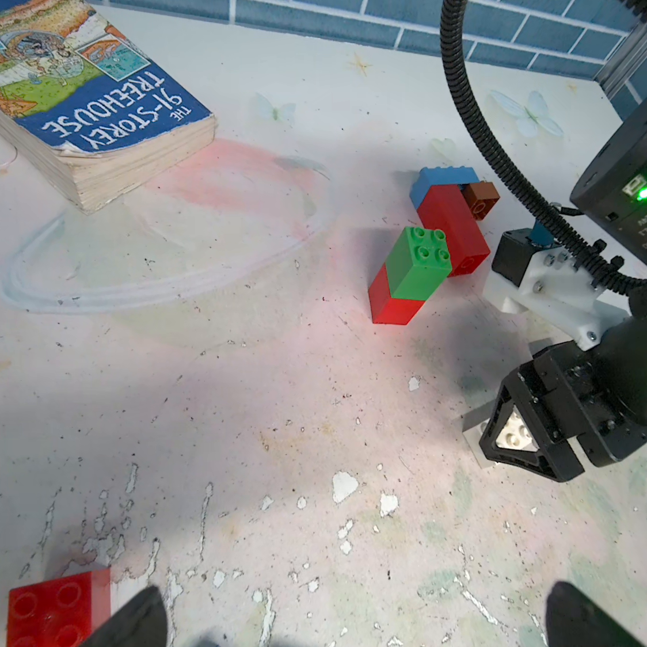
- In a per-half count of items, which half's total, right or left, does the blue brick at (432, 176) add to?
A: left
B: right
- B
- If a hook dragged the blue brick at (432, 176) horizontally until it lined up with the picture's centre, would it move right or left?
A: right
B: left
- B
